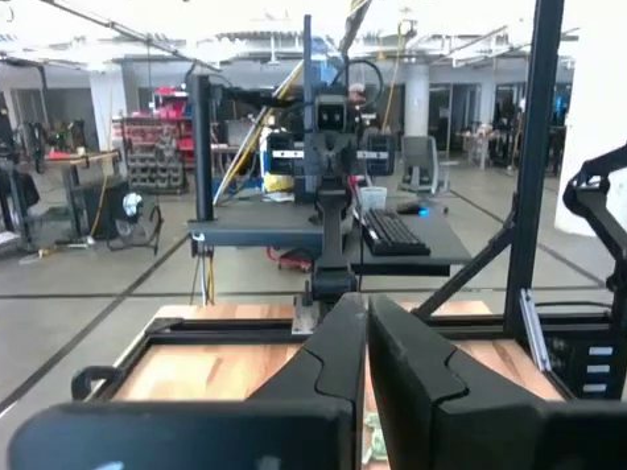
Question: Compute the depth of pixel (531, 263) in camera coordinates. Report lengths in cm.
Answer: 74.7

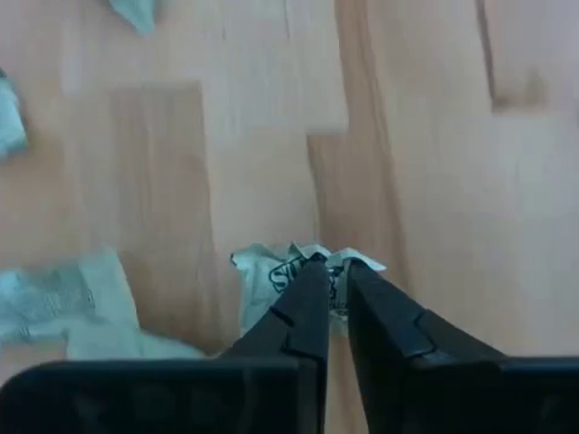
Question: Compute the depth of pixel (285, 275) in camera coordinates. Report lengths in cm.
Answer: 10.9

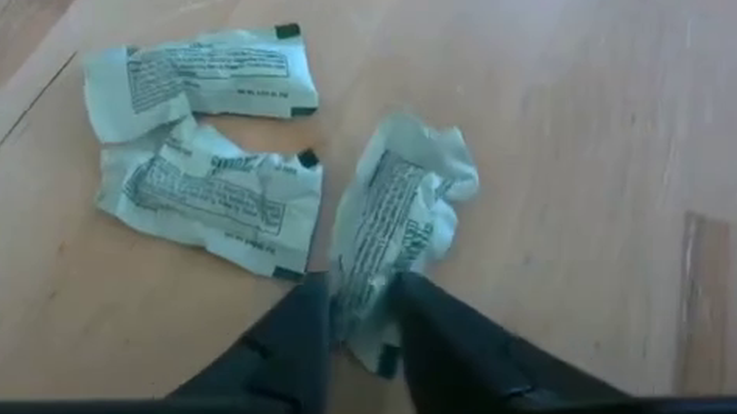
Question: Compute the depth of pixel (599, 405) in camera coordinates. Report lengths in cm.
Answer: 4.8

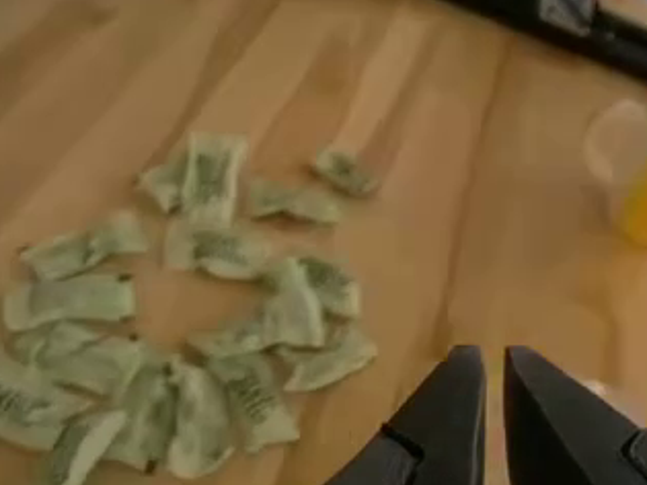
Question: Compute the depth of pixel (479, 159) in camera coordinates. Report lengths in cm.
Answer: 48.5

